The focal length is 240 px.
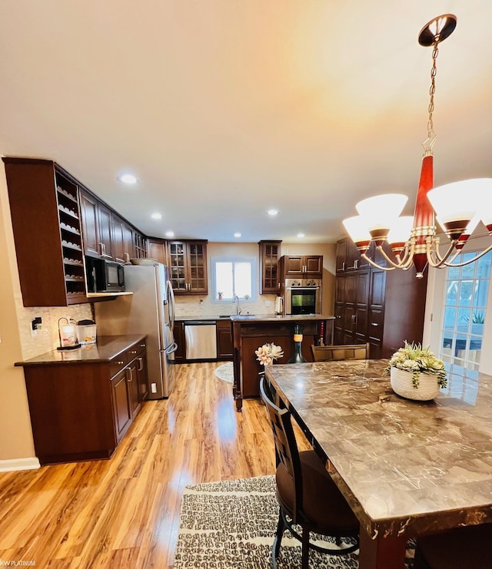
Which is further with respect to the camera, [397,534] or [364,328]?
[364,328]

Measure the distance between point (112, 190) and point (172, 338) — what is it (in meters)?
2.18

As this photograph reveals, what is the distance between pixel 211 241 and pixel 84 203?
2933 millimetres

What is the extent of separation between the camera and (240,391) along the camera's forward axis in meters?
3.08

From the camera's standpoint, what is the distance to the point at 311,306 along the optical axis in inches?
194

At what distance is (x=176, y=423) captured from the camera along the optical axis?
8.66 feet

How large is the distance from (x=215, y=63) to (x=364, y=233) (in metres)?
1.16

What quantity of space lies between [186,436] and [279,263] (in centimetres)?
364

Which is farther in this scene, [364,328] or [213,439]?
[364,328]

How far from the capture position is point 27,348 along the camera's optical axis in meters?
1.95

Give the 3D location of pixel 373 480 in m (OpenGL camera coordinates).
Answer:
(0.40, -0.61, -0.74)

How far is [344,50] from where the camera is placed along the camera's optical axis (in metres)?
0.95

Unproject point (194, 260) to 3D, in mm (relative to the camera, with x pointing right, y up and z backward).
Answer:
(-1061, 495, -4910)

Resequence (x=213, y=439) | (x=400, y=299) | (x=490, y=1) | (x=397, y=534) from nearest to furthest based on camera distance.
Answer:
1. (x=397, y=534)
2. (x=490, y=1)
3. (x=213, y=439)
4. (x=400, y=299)

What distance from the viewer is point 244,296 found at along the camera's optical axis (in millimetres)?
5281

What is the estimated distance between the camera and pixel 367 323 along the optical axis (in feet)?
12.2

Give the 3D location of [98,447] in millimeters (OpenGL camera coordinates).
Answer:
(-1289, -1427, -2070)

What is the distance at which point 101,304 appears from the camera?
3057 millimetres

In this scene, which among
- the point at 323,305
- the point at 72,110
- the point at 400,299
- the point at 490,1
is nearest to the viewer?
the point at 490,1

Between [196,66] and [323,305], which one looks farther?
[323,305]

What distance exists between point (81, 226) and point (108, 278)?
0.56 metres

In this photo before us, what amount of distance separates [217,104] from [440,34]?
37.1 inches

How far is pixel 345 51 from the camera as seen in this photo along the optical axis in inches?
37.5
